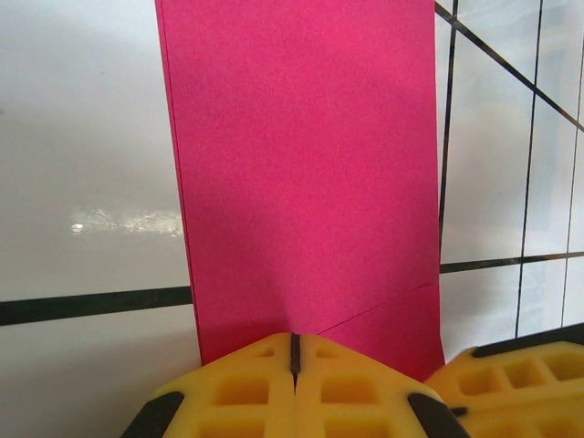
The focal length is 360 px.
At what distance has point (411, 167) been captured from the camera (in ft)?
0.427

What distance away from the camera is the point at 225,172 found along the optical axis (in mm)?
82

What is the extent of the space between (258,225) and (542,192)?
21.9cm

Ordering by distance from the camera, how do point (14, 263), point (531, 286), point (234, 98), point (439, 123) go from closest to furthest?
point (14, 263) → point (234, 98) → point (439, 123) → point (531, 286)

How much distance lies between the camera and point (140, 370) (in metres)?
0.072

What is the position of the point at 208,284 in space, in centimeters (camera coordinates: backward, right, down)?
(-8.0, -1.8, 1.4)

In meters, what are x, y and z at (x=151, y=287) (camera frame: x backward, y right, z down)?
(-0.073, -0.028, 0.013)

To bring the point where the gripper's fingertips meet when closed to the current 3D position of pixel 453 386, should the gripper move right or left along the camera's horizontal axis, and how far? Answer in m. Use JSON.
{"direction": "right", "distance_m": 0.047}

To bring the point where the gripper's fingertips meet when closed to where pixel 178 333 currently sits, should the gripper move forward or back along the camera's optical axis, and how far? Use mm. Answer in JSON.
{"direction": "back", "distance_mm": 17}

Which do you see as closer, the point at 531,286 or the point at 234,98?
the point at 234,98

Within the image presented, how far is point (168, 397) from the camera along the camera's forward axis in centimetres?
6.3

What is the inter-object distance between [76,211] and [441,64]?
0.137m

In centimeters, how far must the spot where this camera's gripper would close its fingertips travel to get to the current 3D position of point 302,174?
4.7

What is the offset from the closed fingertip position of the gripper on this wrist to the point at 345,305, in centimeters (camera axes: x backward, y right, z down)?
(-1.6, 1.5, -0.9)

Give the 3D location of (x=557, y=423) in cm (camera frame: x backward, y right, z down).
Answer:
(-8.5, 6.4, 4.8)

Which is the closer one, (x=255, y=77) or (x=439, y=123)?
(x=255, y=77)

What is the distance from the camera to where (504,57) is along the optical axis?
0.585 feet

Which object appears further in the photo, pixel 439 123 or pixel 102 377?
pixel 439 123

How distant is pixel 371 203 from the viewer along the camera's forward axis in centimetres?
11.6

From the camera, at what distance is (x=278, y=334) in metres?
0.089

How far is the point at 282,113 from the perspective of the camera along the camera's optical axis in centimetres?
9.1

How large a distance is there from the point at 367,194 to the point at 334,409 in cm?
6.9

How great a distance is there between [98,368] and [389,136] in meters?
0.104

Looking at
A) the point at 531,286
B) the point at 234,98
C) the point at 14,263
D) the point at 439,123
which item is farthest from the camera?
the point at 531,286

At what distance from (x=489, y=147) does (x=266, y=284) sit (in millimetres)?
140

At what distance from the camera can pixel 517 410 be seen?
9.1 cm

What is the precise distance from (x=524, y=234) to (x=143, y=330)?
21.7 centimetres
